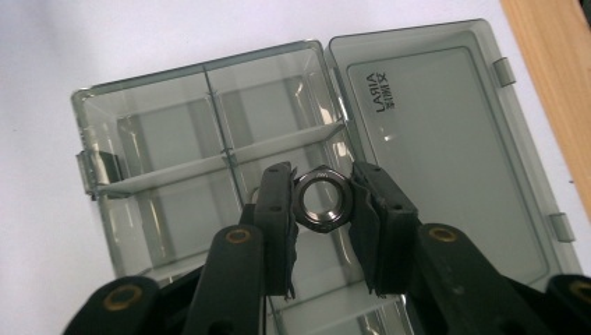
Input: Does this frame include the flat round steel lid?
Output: no
Input: Using depth, how far is pixel <183, 127> from the flat-lying lid @ <445, 140>? I need it in mm. Answer can't see it if you can't see it.
Output: It's about 174mm.
Input: Where in the image can you see a dark hex nut? Answer can't see it if you can't see it.
Output: <321, 200>
Input: how far pixel <236, 126> from pixel <485, 99>
I need it in mm.
Output: That's roughly 177mm.
